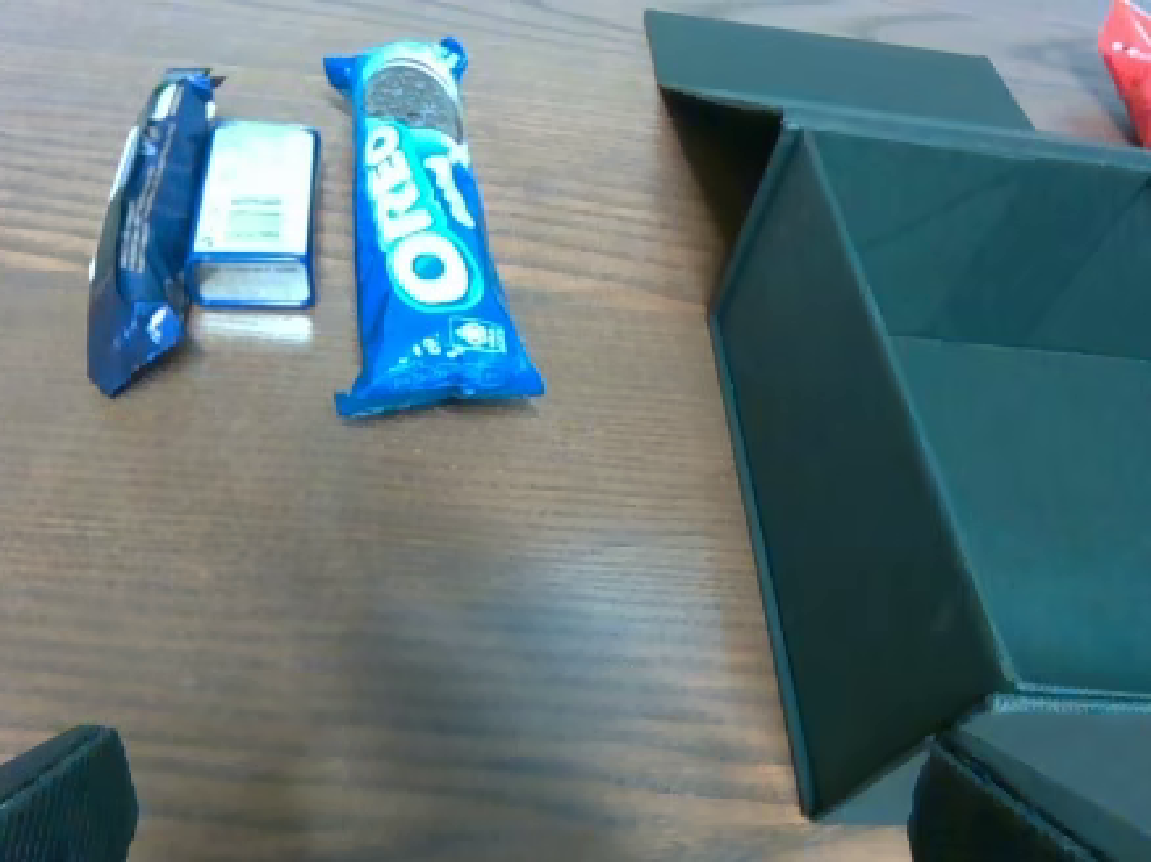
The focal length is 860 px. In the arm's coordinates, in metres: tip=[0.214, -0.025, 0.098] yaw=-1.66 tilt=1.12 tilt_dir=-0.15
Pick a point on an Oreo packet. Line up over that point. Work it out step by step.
Oreo packet: at (137, 293)
Spot straight below the gripper: below the image
Offset right in the image ≈ -0.100 m
Offset up in the image ≈ 0.160 m
Image right, in the arm's axes = (cos(yaw), sin(yaw)) = (cos(-1.66), sin(-1.66)) = (-0.089, -0.996)
Image up, in the arm's axes = (-sin(yaw), cos(yaw)) = (0.996, -0.089)
Move = offset right · image right + offset up · image up = -0.100 · (-0.089, -0.996) + 0.160 · (0.996, -0.089) = (0.168, 0.085) m
Goal = tip + move = (0.214, -0.025) + (0.168, 0.085) = (0.382, 0.060) m
Distance to move = √(0.168² + 0.085²) = 0.188 m
Already lined up (within 0.02 m)? 0.188 ≥ 0.02, so no
